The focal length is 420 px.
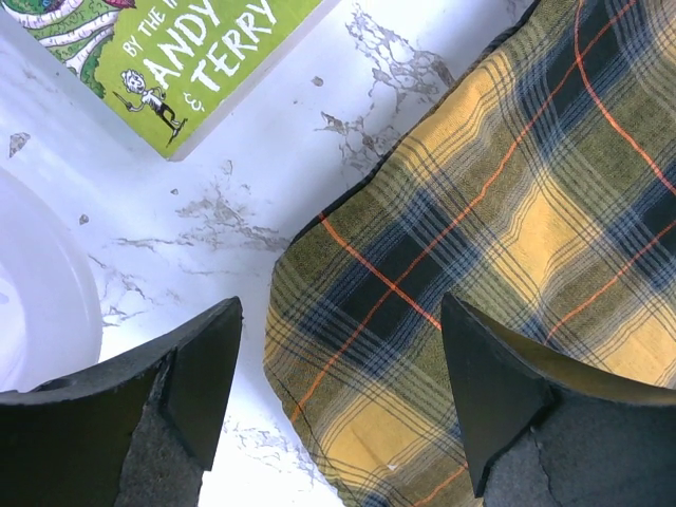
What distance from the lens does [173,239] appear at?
0.185m

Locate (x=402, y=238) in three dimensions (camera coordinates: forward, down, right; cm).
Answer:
(17.4, -0.7, 2.5)

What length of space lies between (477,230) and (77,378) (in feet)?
0.522

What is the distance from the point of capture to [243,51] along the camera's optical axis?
13.1 centimetres

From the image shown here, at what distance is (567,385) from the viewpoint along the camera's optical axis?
7.2cm

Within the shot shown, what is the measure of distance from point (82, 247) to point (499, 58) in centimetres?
18.9

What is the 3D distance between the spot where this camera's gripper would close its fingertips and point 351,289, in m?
0.027

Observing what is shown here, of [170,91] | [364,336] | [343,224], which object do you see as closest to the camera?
[170,91]

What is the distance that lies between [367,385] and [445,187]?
97 millimetres

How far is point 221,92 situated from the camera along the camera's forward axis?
5.20 inches

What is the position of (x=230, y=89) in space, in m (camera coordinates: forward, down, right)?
(0.132, -0.053, -0.036)

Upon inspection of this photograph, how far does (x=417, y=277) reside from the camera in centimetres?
18.5

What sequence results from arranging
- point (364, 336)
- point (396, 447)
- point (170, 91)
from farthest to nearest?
1. point (396, 447)
2. point (364, 336)
3. point (170, 91)

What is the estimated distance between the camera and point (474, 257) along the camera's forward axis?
0.629 feet

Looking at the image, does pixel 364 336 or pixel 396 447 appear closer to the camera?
pixel 364 336

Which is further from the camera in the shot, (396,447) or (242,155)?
(396,447)

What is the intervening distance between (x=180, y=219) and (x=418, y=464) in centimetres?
17.1

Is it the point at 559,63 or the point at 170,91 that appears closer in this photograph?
the point at 170,91

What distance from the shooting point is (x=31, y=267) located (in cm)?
17.6

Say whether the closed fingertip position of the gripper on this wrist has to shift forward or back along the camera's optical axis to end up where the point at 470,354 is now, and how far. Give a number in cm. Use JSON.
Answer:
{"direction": "back", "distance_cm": 3.5}

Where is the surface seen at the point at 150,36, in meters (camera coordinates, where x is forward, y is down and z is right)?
(0.126, -0.067, -0.059)

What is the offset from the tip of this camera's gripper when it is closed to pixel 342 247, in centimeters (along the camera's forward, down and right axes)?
(1.7, -2.1, 0.1)

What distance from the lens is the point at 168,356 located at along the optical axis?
3.57 inches

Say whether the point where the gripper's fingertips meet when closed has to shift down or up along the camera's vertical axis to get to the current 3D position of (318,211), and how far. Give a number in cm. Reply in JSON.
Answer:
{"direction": "up", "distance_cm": 3.9}

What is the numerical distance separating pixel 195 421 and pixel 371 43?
0.166m

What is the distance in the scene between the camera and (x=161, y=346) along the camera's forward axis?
0.097 m

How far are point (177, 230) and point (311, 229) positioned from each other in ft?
0.206
